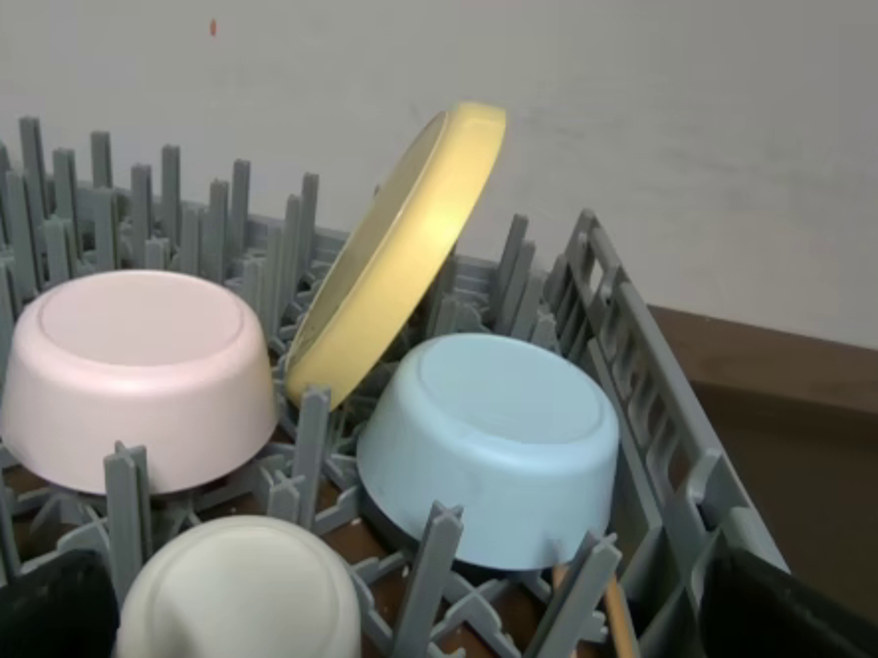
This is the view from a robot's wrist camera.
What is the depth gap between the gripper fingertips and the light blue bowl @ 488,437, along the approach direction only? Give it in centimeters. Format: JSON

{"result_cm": 13.3}

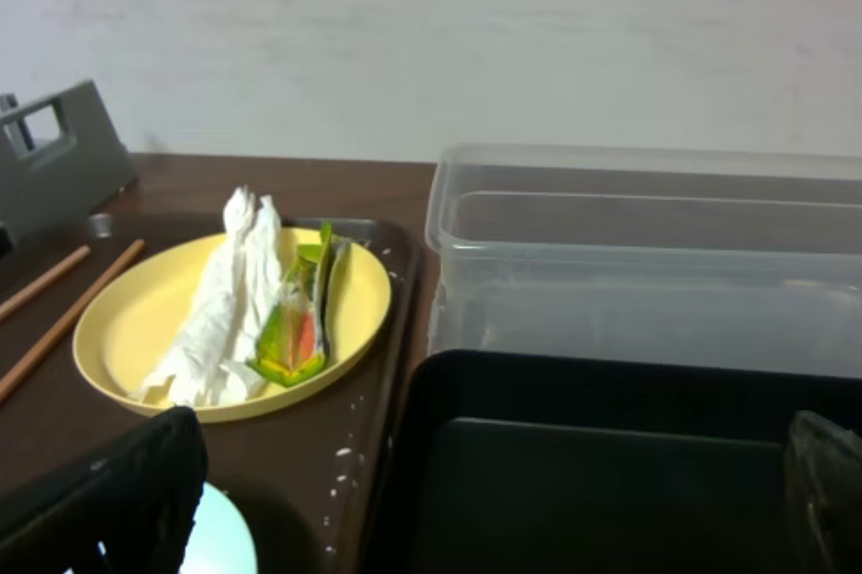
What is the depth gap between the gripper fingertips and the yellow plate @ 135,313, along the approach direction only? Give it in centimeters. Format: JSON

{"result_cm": 24.9}

